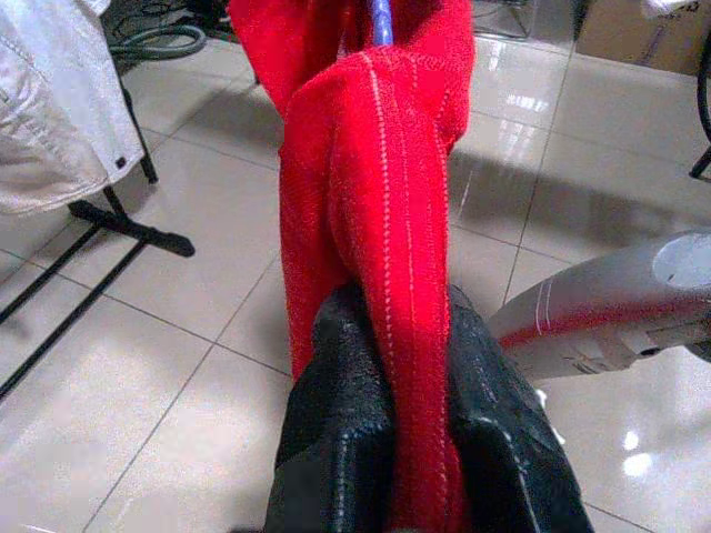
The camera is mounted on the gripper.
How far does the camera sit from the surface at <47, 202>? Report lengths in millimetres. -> About 800 millimetres from the camera.
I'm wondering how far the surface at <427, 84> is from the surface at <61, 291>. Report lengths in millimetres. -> It comes to 1142 millimetres.
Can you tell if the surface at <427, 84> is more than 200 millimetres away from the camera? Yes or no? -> no
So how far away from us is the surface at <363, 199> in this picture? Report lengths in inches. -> Depth: 2.6 inches.
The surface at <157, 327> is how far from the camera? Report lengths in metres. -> I'd estimate 0.955 metres.
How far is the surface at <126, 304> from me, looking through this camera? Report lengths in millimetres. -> Estimated at 985 millimetres.
